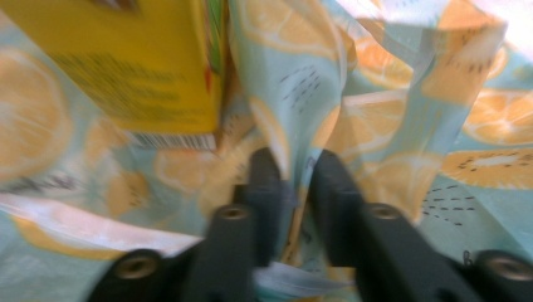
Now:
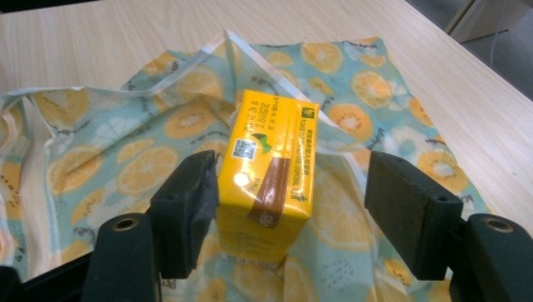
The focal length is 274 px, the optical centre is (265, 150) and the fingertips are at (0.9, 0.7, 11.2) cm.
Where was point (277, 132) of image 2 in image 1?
out of view
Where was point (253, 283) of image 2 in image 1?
[181, 171]
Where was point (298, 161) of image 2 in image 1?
out of view
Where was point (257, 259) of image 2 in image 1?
[177, 132]
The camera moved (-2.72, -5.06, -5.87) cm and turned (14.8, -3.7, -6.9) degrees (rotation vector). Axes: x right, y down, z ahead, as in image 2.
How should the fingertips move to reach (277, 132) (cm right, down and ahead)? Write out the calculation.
In image 1: out of view, so can't triangulate
Estimated depth ≈ 13.0 cm
Right of the camera = (x − centre x) × depth / focal length = (277 − 265) × 13.0 / 274 = 0.6 cm
Down from the camera = (y − centre y) × depth / focal length = (132 − 150) × 13.0 / 274 = -0.9 cm
From the fingertips = (right, down, depth) − fingertips = (0.6, -0.9, 13.0) − (0.9, 0.7, 11.2) = (-0.3, -1.6, 1.8) cm
If I closed now, would that point be between the fingertips? no
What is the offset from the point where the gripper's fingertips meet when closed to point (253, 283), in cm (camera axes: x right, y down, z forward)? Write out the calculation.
In image 1: (181, 171)
Lens distortion: small
Without the rotation = (181, 171) rotated by (-14.8, 3.7, 6.9) degrees = (190, 234)
Shift in x = 190 − 253 = -63 px
Pixels from centre = 190 − 265 = -75 px
Depth = (focal length × move right − pixels from centre × move ahead) / shift = (274 × (-2.72) − (-75) × (-5.87)) / (-63) = (-745.28 − 440.25) / (-63) = -1185.53 / (-63) = 18.8 cm
Right of the camera = (x − centre x) × depth / focal length = (253 − 265) × 18.8 / 274 = -0.8 cm
Down from the camera = (y − centre y) × depth / focal length = (283 − 150) × 18.8 / 274 = 9.1 cm
From the fingertips = (right, down, depth) − fingertips = (-0.8, 9.1, 18.8) − (0.9, 0.7, 11.2) = (-1.7, 8.4, 7.6) cm
If I closed now, would that point be between the fingertips? no
